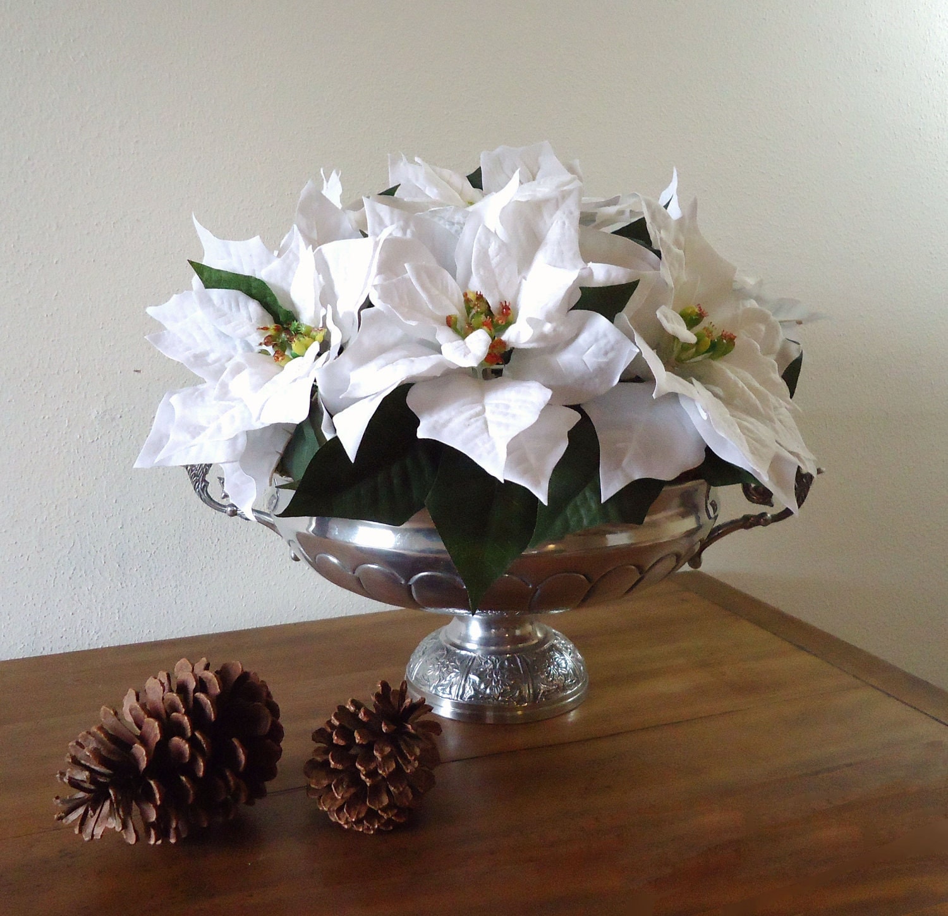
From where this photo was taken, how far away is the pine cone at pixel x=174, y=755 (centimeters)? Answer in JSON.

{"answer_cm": 63.2}

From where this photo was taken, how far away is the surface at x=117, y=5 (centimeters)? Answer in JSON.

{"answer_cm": 87.1}

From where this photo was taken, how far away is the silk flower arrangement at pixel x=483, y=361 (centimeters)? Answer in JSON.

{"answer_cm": 63.0}

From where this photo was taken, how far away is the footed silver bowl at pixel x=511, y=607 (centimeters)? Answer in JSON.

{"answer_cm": 70.3}

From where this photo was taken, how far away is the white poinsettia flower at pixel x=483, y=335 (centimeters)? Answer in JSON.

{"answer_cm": 61.2}

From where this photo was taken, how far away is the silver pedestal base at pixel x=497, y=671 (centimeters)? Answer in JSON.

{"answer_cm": 79.5}

